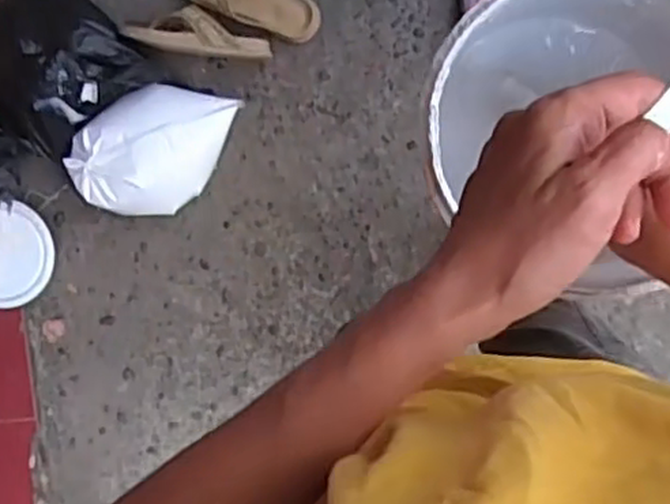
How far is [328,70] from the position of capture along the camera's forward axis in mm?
1323

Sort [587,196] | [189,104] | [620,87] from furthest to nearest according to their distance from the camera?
[189,104], [620,87], [587,196]

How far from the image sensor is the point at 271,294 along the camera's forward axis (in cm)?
138.1

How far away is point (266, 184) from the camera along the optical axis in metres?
1.36

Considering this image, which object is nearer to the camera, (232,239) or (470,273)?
(470,273)

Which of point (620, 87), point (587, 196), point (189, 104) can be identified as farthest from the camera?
point (189, 104)

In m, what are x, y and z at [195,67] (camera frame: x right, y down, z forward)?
(-0.234, -0.309, 1.314)

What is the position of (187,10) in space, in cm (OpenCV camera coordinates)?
(-24.0, -39.2, 126.6)

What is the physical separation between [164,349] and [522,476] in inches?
48.88

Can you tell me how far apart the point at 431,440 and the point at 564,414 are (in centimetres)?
5.1

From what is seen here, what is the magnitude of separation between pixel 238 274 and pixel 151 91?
13.50 inches

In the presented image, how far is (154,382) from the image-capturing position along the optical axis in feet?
4.67

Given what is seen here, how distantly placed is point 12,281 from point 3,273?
0.02 metres

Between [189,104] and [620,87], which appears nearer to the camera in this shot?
[620,87]

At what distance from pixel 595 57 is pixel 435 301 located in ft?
1.15

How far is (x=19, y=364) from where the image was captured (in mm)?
1421

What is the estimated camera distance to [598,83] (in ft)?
1.01

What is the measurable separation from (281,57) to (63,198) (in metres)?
0.45

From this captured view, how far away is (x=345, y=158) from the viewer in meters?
1.34

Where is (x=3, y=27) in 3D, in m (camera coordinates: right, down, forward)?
(-0.557, -0.376, 1.304)

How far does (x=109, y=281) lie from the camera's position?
1403 millimetres

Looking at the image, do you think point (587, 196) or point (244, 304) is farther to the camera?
point (244, 304)

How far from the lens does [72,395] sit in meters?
1.44
